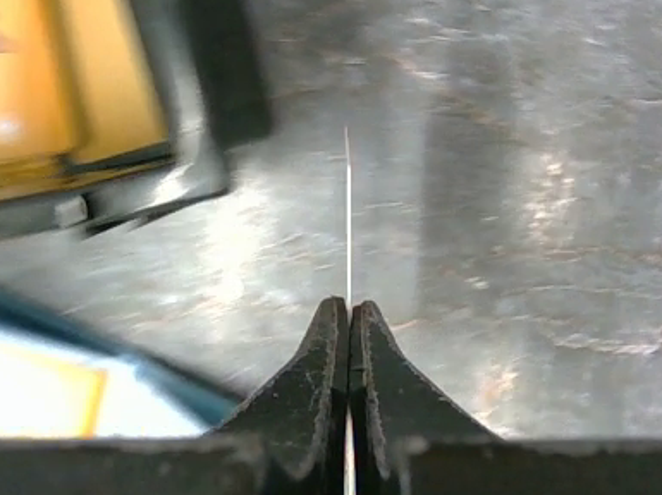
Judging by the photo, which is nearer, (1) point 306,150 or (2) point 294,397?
(2) point 294,397

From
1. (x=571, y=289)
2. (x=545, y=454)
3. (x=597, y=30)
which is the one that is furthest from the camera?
(x=571, y=289)

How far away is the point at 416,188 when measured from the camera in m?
0.224

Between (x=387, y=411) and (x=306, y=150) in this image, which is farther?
(x=306, y=150)

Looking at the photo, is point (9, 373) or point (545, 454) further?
point (9, 373)

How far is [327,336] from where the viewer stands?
0.393ft

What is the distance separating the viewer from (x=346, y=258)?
0.771 feet

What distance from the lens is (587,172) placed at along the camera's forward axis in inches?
8.33

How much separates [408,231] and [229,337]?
78 millimetres

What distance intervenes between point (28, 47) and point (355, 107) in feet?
0.364

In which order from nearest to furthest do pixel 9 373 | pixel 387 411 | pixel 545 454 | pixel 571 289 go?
pixel 545 454 < pixel 387 411 < pixel 571 289 < pixel 9 373

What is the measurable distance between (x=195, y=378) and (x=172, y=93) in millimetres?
137

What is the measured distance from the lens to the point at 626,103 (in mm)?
204

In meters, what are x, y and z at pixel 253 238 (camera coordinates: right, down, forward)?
(-0.027, -0.003, 0.240)

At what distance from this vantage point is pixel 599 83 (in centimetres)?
20.4

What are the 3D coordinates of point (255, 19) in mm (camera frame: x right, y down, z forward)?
(-25, -75, 221)

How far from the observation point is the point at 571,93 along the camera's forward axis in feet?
0.678

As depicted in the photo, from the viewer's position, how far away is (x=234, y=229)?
24.1 centimetres

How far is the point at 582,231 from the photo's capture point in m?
0.216

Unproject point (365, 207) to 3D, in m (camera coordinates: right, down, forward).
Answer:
(0.012, -0.014, 0.229)

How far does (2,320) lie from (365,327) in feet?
0.653
